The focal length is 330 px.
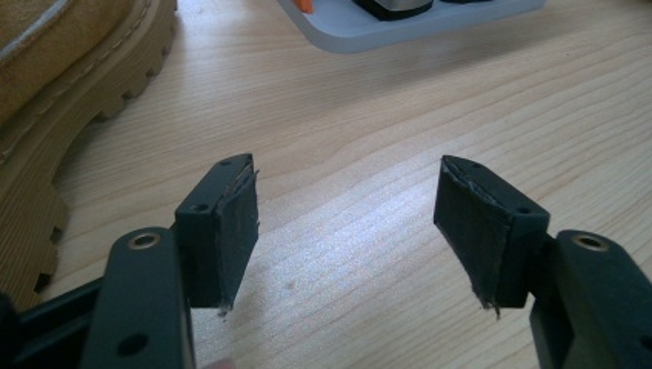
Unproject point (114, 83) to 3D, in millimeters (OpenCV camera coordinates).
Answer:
(-95, -45, 150)

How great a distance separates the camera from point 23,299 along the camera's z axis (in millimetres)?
106

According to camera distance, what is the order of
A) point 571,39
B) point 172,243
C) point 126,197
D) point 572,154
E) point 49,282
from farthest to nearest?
point 571,39 > point 572,154 > point 126,197 > point 49,282 > point 172,243

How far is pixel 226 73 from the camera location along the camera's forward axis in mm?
190

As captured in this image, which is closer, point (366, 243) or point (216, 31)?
point (366, 243)

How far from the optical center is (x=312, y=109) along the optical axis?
0.184 m

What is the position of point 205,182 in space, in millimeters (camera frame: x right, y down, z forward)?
(-32, 0, 89)

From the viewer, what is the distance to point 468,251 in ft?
0.297

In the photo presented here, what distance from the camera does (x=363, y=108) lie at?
19.1 centimetres

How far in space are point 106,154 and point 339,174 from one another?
4.22 inches

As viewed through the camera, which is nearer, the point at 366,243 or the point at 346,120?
the point at 366,243

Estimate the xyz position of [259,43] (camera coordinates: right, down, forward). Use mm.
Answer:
(-41, -87, 208)

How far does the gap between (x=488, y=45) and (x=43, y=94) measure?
266mm

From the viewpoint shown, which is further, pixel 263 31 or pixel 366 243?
pixel 263 31

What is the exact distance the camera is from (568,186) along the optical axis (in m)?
0.182

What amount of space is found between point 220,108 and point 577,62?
0.266 m

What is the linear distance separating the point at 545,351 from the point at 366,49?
0.197 m

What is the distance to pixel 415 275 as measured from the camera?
14.1cm

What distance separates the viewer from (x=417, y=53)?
22.7 centimetres

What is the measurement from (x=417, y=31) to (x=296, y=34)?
0.086 m

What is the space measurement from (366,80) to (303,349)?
153 millimetres

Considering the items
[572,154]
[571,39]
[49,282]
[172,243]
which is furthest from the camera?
[571,39]

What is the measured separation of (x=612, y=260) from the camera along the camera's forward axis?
0.211 feet
